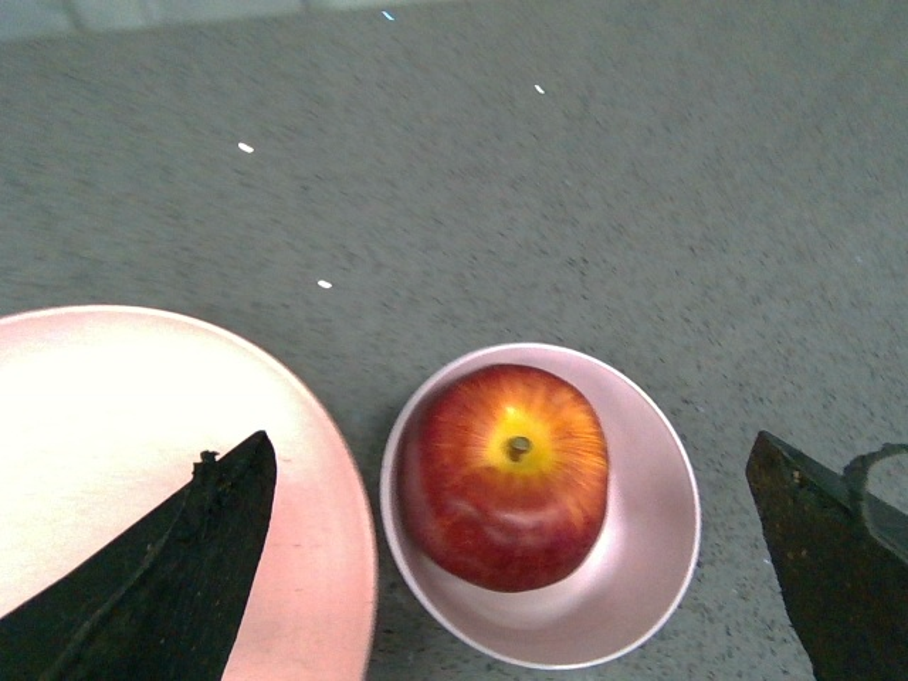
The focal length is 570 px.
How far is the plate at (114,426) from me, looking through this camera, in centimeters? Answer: 24
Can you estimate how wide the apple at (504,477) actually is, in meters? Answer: 0.07
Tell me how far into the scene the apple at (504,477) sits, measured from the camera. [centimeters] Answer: 18
